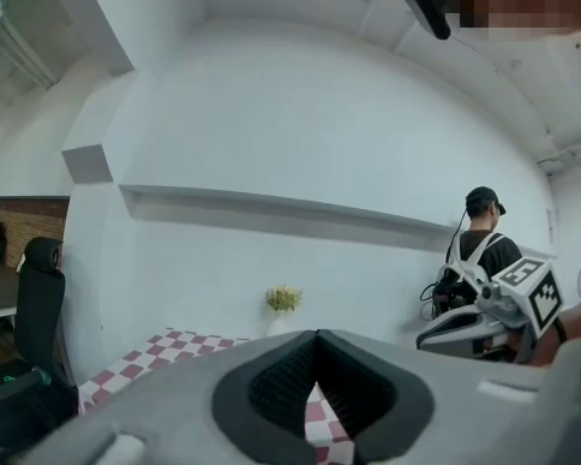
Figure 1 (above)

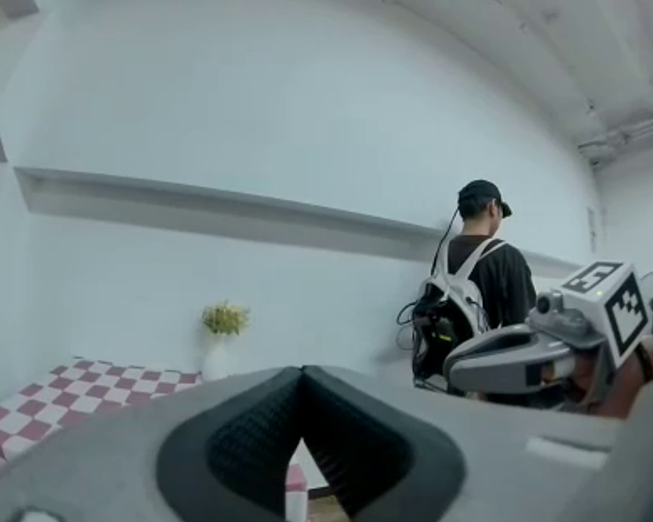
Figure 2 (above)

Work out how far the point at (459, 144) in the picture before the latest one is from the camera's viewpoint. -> The camera is 1.012 m from the point at (459, 144) in the picture before the latest one.
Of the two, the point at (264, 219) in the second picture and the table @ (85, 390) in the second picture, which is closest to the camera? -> The table @ (85, 390) in the second picture is nearer the lens.
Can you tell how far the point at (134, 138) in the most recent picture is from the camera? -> About 0.711 m.
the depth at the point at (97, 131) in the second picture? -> Maybe 0.652 m.
